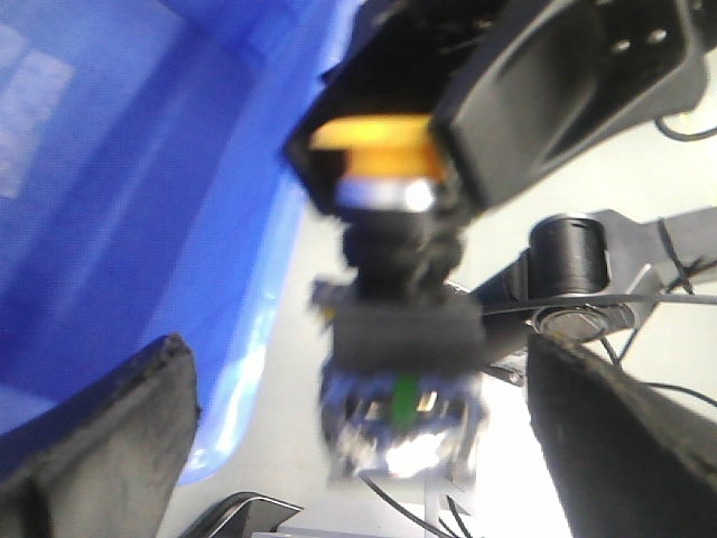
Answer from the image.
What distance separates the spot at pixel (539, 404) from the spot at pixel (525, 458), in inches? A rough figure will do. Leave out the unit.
18
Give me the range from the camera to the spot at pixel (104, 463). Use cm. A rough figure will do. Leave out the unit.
8
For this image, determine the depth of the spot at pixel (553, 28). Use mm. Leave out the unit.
109
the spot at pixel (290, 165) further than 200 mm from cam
Nope
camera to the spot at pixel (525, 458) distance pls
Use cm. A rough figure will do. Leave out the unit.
52
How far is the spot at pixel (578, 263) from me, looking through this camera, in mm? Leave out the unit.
426
